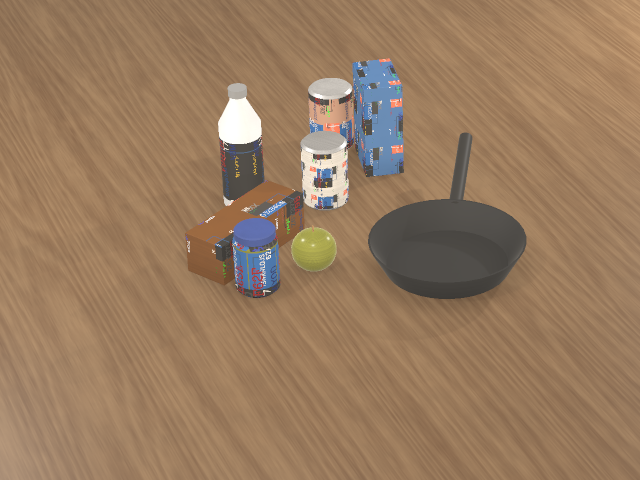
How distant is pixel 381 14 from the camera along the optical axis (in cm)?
368.6

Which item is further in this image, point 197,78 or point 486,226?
point 197,78

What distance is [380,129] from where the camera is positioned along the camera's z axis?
10.200 ft

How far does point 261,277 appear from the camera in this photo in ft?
9.29

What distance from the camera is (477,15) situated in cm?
366.6

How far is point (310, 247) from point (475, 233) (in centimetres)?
27.9

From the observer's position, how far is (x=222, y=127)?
3.01m

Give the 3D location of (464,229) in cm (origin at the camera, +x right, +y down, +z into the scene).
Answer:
(22.6, -1.6, 298.7)

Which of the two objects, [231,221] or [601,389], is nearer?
[601,389]

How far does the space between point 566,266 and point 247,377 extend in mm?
544

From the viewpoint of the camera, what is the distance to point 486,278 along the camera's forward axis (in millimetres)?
2804

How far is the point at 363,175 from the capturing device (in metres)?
3.16

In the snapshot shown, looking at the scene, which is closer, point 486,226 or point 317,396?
point 317,396

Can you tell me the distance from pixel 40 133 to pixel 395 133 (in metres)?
0.65

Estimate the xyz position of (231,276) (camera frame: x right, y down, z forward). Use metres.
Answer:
(-0.134, 0.055, 2.894)

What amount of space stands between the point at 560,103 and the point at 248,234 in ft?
2.58

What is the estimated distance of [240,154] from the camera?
9.908ft
